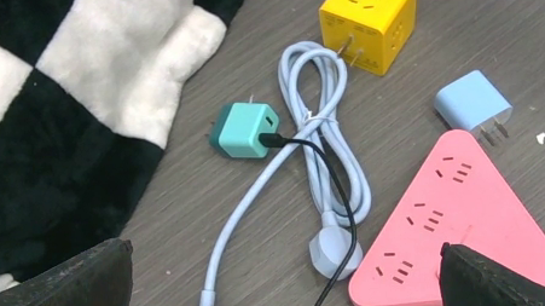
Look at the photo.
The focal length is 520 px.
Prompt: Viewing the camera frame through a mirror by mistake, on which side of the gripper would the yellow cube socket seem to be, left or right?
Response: Left.

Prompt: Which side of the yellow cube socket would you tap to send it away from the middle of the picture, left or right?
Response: Left.

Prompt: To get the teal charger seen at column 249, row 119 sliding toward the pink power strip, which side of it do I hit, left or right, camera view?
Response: Left.

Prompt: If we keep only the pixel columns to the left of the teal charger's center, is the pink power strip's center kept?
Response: No.

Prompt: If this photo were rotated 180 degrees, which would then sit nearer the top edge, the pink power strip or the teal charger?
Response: The pink power strip.

